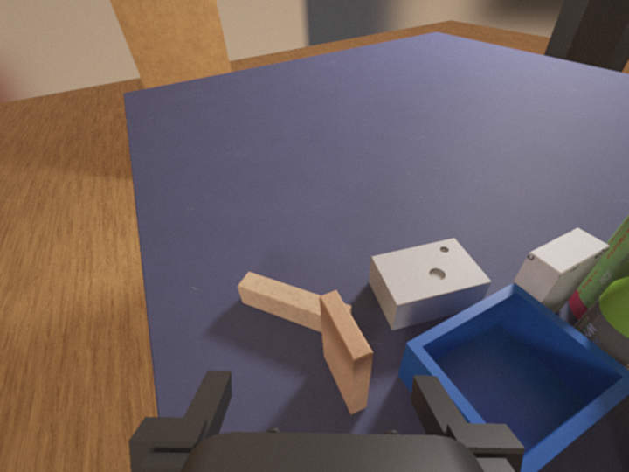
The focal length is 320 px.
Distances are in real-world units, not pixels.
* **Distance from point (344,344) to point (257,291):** 113mm
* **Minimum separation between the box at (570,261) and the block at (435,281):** 12mm
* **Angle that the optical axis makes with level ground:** 42°
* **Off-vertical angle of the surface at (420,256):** 90°
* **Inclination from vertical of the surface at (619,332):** 1°
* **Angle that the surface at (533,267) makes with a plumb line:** 0°
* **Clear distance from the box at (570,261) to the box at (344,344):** 128mm
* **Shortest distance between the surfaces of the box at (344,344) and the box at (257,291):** 9mm
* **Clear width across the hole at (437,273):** 12mm
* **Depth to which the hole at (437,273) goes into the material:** 3mm
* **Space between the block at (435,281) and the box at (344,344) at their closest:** 47mm
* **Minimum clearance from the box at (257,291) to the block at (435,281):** 29mm
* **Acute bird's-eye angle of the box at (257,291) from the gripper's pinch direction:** 24°
